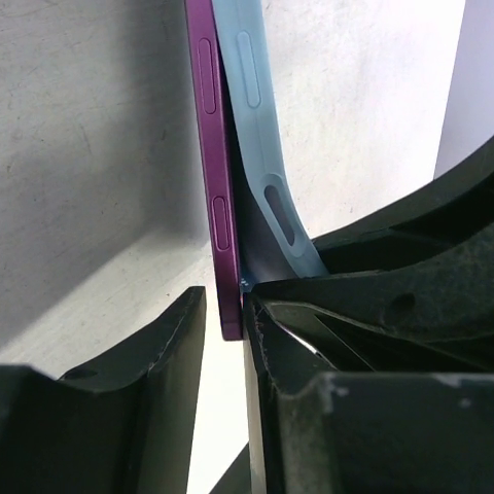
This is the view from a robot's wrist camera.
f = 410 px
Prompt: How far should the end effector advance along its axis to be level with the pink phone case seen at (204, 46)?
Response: ~47 mm

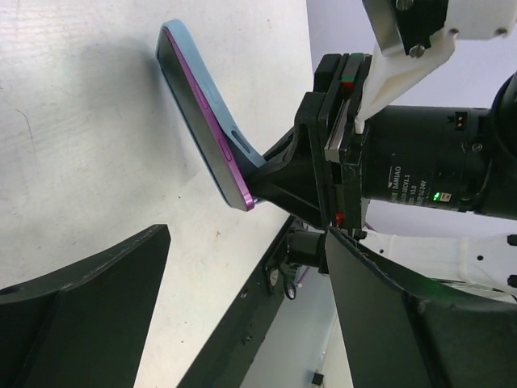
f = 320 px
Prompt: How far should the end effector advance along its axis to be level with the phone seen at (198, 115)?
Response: ~125 mm

